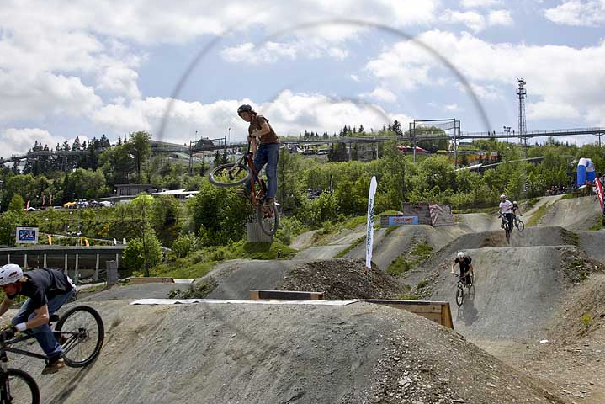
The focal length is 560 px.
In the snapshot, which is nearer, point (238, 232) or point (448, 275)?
point (448, 275)

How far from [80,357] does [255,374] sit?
456 centimetres

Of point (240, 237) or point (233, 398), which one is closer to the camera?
point (233, 398)

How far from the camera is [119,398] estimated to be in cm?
1047

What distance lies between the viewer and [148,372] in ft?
36.4

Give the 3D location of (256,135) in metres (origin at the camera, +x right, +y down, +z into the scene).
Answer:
(-1.28, -1.85, 15.77)

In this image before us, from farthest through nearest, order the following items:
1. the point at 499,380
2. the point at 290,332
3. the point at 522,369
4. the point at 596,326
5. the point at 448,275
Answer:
the point at 448,275 → the point at 596,326 → the point at 522,369 → the point at 290,332 → the point at 499,380

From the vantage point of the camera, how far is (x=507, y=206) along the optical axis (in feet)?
104

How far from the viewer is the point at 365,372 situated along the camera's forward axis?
333 inches

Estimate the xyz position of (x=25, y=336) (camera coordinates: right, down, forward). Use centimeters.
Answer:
(-503, 244, 1076)

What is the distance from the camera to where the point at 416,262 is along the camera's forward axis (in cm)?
3855

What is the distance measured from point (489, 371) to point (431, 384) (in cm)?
141

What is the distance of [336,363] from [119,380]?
15.0 feet

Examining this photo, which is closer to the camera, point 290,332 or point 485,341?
point 290,332

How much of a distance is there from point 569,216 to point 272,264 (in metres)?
46.1

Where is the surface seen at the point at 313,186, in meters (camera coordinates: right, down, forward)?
(1.55, -2.16, 77.60)

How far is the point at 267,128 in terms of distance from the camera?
1547 centimetres

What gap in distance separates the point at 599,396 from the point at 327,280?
1563 centimetres

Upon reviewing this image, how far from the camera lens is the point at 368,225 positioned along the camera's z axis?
29.1 meters

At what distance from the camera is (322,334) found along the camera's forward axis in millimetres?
9957

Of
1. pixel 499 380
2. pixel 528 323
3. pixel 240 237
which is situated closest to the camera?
pixel 499 380

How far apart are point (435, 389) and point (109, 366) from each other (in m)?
6.93

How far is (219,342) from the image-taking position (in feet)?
36.6
